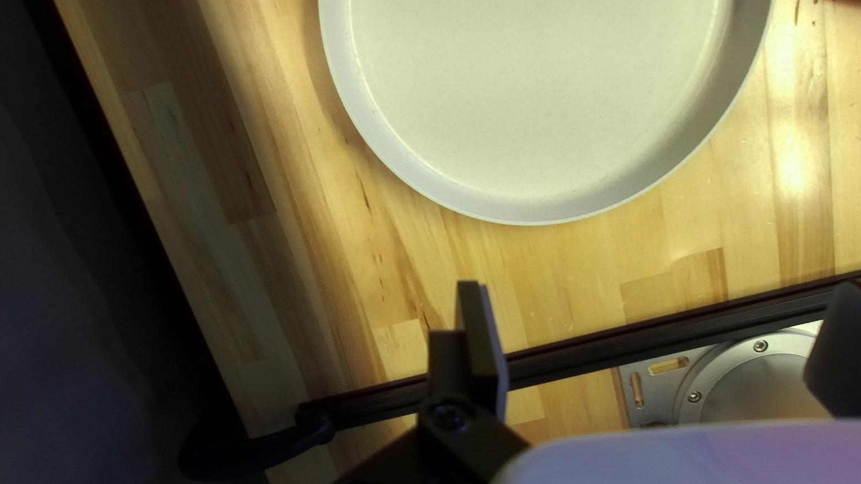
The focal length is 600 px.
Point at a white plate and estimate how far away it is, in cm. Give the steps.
Position in the image: (534, 100)
Edges: (346, 108), (728, 108)
Span in the image = 728 - 346 = 382 px
Real span ≈ 22.5 cm
Distance = focal length · real span / span in the image = 600 · 22.5 / 382 = 35.3 cm
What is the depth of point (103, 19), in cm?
35.6
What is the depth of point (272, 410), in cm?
45.0
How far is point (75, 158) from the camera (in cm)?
46.9
